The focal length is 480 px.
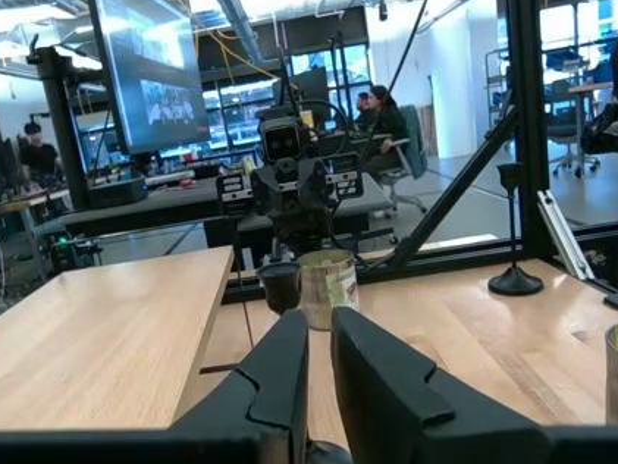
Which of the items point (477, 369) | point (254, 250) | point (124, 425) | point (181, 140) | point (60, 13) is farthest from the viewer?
point (60, 13)

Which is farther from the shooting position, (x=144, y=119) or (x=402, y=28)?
(x=402, y=28)

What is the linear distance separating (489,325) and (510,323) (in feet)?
0.074

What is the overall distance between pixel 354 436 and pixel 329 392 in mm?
404

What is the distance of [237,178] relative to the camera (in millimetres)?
602

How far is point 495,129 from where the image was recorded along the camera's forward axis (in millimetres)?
732

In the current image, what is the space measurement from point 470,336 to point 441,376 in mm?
510

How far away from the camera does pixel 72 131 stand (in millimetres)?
1096

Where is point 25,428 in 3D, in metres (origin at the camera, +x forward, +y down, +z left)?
(0.204, 0.090, 0.130)

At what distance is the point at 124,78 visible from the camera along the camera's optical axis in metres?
1.053

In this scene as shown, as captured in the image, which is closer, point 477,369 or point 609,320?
point 477,369

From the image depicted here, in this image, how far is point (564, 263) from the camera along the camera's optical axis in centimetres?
69.8

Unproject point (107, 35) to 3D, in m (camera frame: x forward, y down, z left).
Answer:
(1.019, -0.433, 0.445)

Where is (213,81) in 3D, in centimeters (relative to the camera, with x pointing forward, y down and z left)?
(410.8, -131.1, 83.9)

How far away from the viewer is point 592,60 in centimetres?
444.7

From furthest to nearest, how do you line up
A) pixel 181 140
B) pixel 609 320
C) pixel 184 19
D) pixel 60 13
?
pixel 60 13
pixel 184 19
pixel 181 140
pixel 609 320

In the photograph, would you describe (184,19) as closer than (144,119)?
No

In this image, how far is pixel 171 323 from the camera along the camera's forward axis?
317 millimetres

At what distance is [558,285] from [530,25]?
36.4cm

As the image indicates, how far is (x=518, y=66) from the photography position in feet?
2.331

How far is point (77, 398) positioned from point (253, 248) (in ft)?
2.855

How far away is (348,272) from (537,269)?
30.3 cm

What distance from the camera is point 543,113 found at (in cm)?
72.5
